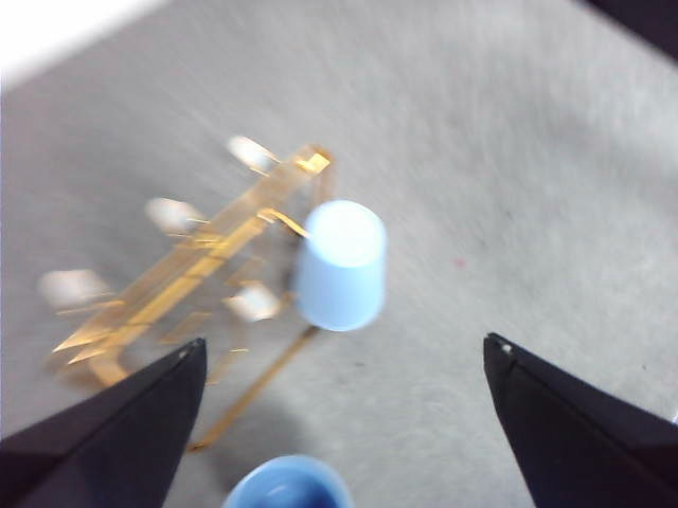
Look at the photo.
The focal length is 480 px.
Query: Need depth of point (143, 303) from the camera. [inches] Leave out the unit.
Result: 18.4
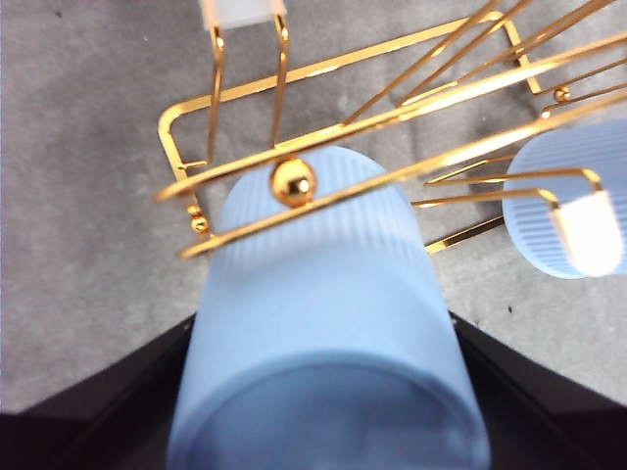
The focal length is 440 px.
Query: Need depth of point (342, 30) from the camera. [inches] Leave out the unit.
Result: 10.8
